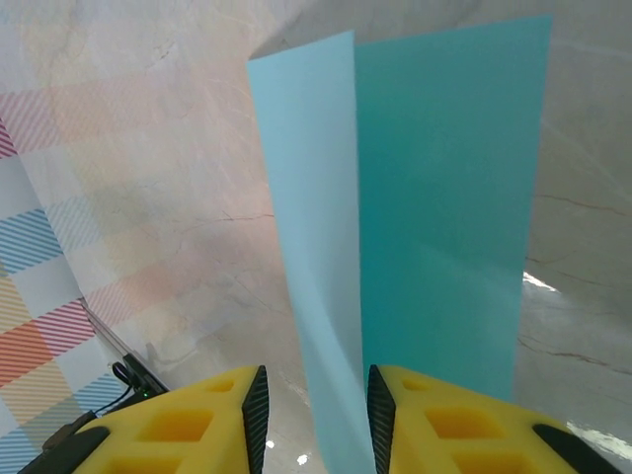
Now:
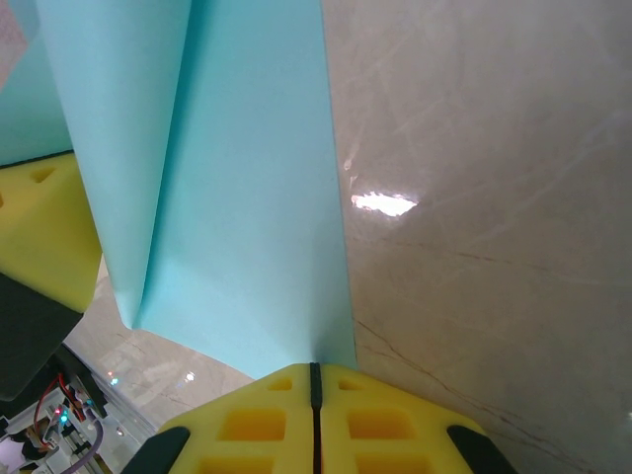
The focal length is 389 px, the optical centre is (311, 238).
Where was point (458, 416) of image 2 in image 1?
on the gripper
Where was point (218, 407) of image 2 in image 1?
on the gripper
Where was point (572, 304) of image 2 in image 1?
out of view
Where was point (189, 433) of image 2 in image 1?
on the gripper
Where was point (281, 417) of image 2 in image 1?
on the gripper
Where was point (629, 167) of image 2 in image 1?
out of view
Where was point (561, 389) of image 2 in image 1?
out of view
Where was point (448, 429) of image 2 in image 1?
on the gripper
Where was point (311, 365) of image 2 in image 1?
on the gripper
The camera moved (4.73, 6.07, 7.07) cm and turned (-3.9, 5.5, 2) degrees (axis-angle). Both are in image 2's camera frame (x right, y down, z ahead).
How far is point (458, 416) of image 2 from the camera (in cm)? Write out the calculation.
Match in image 1: it moves with the camera, so can't triangulate
Depth by eye ≈ 6.6 cm
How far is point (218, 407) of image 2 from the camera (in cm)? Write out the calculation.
Match in image 1: it moves with the camera, so can't triangulate
Depth by eye ≈ 7.0 cm
